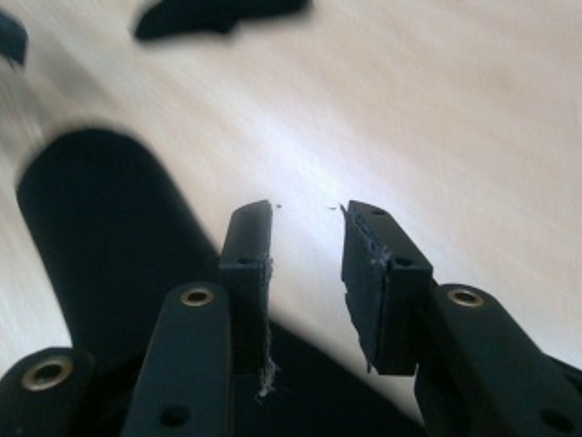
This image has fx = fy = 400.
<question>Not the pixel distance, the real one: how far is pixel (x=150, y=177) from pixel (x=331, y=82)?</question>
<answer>About 13.1 centimetres.</answer>
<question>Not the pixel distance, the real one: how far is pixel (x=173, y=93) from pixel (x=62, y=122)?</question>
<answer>About 7.7 centimetres.</answer>
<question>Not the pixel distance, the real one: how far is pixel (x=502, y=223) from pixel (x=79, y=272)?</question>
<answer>About 21.8 centimetres.</answer>
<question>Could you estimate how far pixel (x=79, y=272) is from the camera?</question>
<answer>Roughly 19.9 centimetres from the viewpoint.</answer>
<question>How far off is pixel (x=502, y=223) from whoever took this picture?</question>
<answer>Looks like 20.3 centimetres.</answer>
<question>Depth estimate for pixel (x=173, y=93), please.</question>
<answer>Maybe 26.3 centimetres.</answer>
